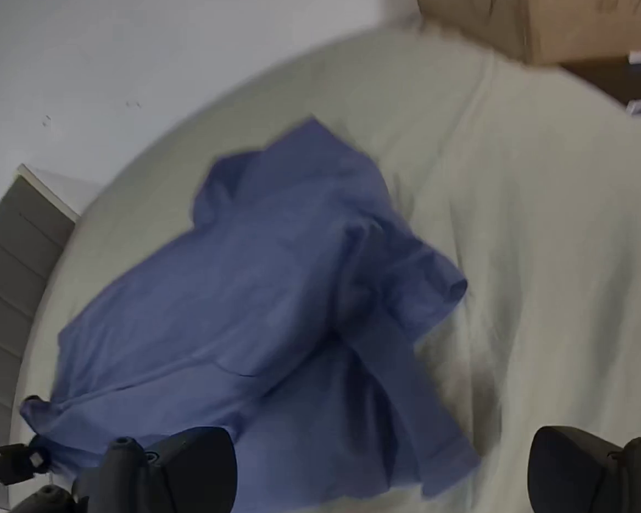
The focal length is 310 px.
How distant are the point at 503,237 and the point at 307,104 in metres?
0.412

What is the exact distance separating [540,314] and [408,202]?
0.144m

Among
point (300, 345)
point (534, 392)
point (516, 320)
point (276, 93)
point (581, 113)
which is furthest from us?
point (276, 93)

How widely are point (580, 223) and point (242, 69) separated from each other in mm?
983

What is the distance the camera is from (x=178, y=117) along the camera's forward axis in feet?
3.105

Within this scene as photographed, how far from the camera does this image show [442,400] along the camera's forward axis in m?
0.156

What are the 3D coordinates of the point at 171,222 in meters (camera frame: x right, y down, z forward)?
(-0.233, -0.055, 0.458)

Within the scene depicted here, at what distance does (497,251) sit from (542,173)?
0.096m

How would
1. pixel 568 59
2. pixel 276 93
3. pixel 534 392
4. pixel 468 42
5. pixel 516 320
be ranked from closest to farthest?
1. pixel 534 392
2. pixel 516 320
3. pixel 568 59
4. pixel 468 42
5. pixel 276 93

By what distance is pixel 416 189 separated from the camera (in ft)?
0.864

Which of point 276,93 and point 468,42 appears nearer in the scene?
point 468,42

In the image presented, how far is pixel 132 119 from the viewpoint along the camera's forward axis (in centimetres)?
91.9

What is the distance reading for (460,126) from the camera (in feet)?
0.970

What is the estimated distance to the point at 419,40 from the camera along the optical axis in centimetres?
52.7

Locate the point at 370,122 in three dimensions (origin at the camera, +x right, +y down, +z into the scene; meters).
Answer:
(0.057, -0.169, 0.369)

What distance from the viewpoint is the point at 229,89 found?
35.45 inches

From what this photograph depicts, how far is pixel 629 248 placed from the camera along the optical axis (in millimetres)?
144

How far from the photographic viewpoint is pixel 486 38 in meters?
0.418

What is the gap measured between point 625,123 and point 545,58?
184 mm

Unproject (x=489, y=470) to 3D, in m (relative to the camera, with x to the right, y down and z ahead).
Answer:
(0.085, 0.113, 0.120)

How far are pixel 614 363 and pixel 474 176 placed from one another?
18.7 centimetres

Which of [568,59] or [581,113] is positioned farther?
[568,59]
